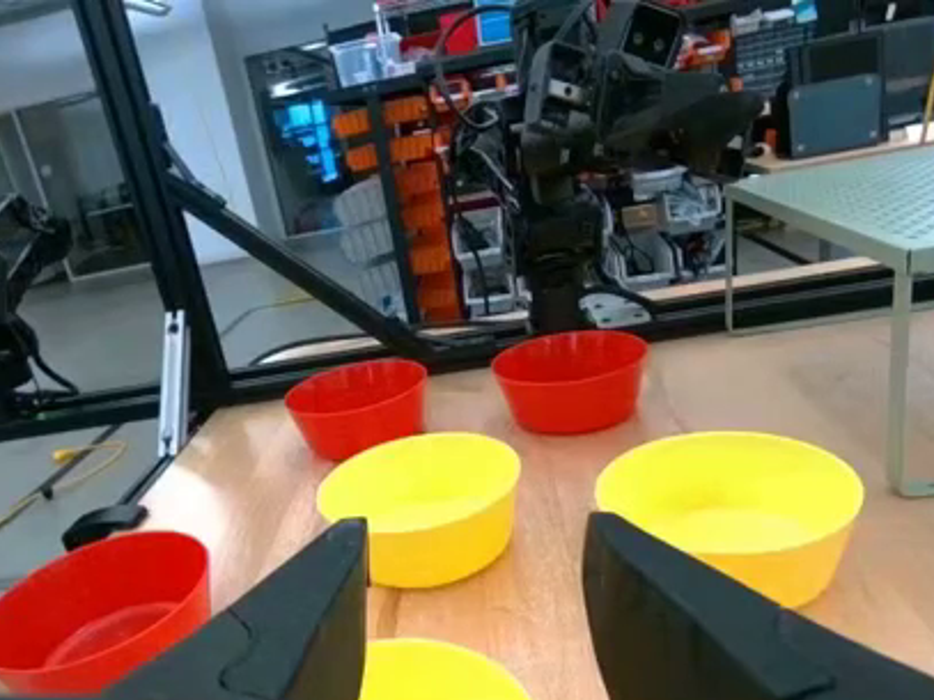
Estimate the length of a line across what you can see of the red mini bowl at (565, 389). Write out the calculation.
True size ≈ 10.1 cm
Edge pixels: (499, 382), (639, 382)
Size in pixels = 639 - 499 = 140 px
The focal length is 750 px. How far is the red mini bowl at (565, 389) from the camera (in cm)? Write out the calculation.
Distance = focal length × true size / size in pixels = 750 × 10.1 / 140 = 54.1 cm
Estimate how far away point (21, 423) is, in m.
0.808
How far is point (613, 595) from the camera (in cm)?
9.2
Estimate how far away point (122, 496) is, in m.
0.610
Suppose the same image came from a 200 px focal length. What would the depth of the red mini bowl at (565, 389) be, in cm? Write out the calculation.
Distance = focal length × true size / size in pixels = 200 × 10.1 / 140 = 14.4 cm
